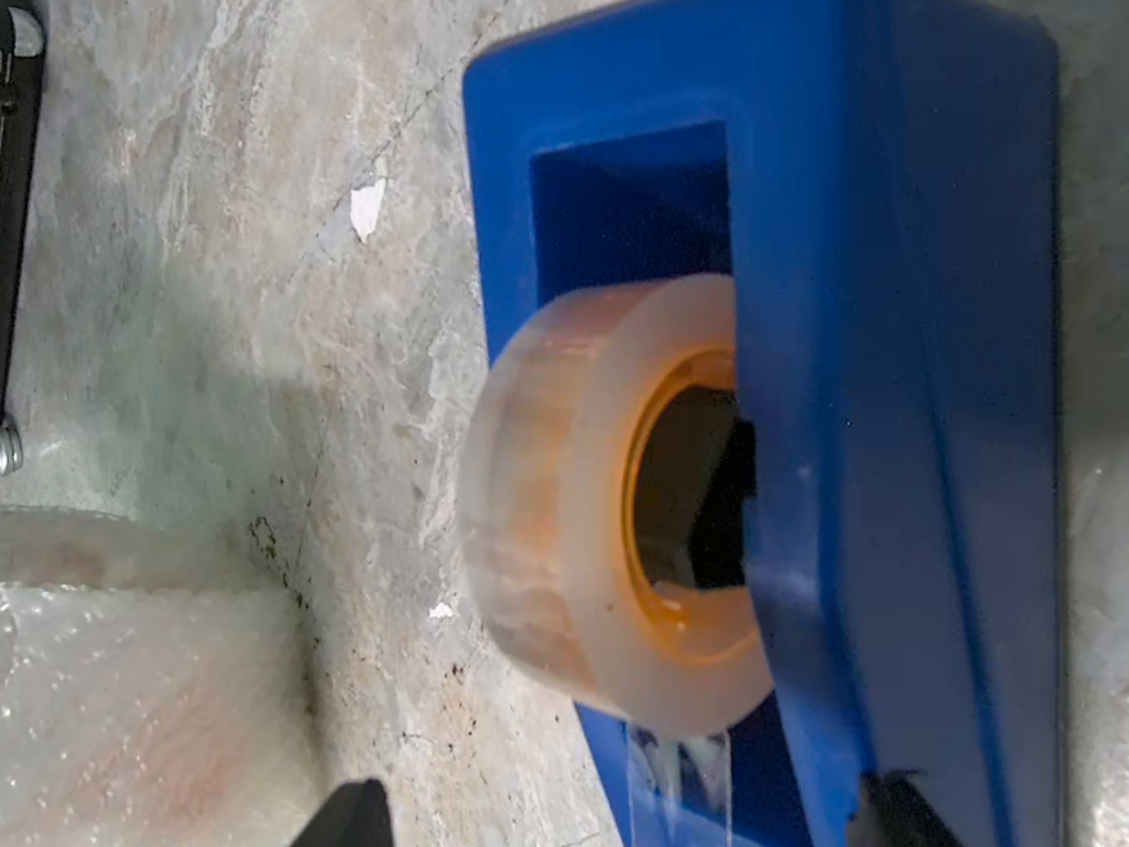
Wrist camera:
Q1. The tape roll stays where it is. Does the mug need to be moved left or right to reach it?
A1. Right.

Q2. For a robot that picked up the tape roll, which way would it carry it to reach the bubble wrap at (52, 633), left or right in the frame?
A2. Left.

Q3. does moving the tape roll to the bubble wrap at (52, 633) mean bringing it closer to the camera or farther from the camera?
A3. Farther.

Q4. Is the mug supposed to come closer to the camera or go farther from the camera to get to the tape roll?
A4. Closer.

